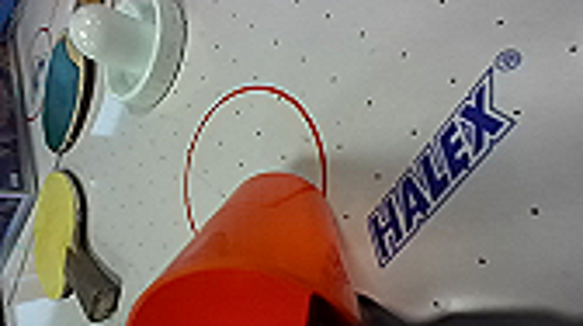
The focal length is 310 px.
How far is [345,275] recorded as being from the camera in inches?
4.30

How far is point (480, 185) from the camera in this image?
12.2 cm

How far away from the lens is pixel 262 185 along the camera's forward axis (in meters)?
0.150

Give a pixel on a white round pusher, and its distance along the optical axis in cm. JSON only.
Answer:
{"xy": [130, 43], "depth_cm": 25.4}

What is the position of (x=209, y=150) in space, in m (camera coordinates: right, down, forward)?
(-0.059, -0.009, 0.229)

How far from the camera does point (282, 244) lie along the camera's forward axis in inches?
3.73

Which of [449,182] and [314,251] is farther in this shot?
[449,182]

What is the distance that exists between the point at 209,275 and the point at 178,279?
0.023 metres

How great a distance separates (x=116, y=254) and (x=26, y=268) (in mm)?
323

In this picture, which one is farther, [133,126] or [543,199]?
[133,126]

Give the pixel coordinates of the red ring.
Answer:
[251, 157]

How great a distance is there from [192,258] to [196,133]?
0.164 meters

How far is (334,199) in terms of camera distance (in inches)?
6.34

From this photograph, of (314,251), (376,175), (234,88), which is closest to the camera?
(314,251)

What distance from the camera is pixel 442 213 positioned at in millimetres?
129

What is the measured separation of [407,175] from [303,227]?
0.058 m

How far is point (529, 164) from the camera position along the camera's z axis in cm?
11.3

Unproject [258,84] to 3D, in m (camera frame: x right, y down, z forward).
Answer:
(-0.021, -0.050, 0.202)

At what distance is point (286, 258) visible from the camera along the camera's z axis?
87mm
